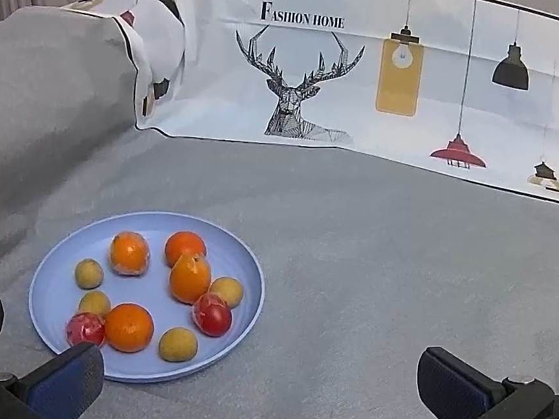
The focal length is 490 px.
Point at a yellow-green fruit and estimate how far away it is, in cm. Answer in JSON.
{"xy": [178, 345], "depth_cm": 34.9}
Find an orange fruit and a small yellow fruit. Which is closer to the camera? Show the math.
Orange fruit: pixel (128, 322), depth ≈ 35.1 cm
Small yellow fruit: pixel (225, 287), depth ≈ 39.8 cm
Depths: 35.1 < 39.8
Closer: orange fruit
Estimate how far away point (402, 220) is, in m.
0.52
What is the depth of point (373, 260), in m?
0.47
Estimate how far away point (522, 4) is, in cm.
57.3
